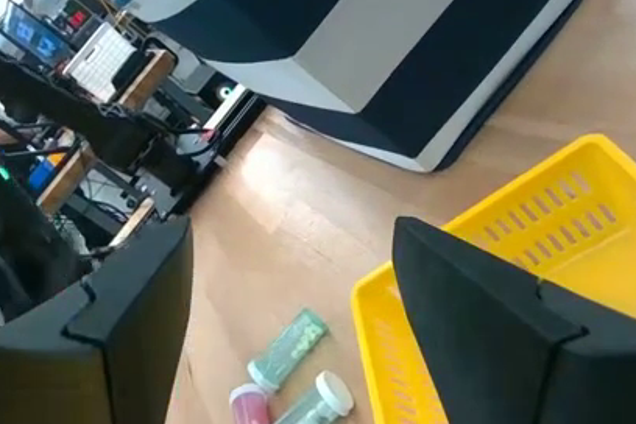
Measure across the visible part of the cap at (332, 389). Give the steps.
True size ≈ 2.8 cm
Edges: (318, 375), (352, 409)
Apparent size = √((352 − 318)² + (409 − 375)²) = 48 px
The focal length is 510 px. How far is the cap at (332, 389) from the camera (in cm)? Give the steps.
Distance from the camera = focal length × true size ÷ apparent size = 510 × 2.8 ÷ 48 = 29.8 cm
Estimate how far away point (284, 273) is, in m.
0.457
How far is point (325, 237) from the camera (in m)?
0.446
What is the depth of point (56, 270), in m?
0.311
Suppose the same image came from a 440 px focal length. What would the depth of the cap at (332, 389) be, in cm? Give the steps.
Distance from the camera = focal length × true size ÷ apparent size = 440 × 2.8 ÷ 48 = 25.7 cm
